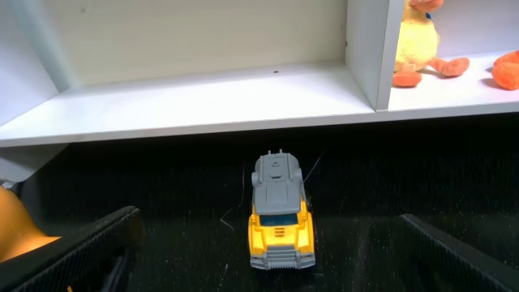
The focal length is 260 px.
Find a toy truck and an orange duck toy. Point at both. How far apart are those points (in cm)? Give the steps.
Toy truck: pixel (280, 219), depth ≈ 22.0 cm
Orange duck toy: pixel (505, 71), depth ≈ 27.3 cm
Difference in the image plane ≈ 27.8 cm
Depth difference = 27.3 − 22.0 = 5.3 cm
Straight-line distance = √(difference in the image plane² + depth difference²) = √(27.8² + 5.3²) = 28.3 cm
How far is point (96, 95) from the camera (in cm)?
45.5
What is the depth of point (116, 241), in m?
0.084
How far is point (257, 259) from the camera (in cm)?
22.5
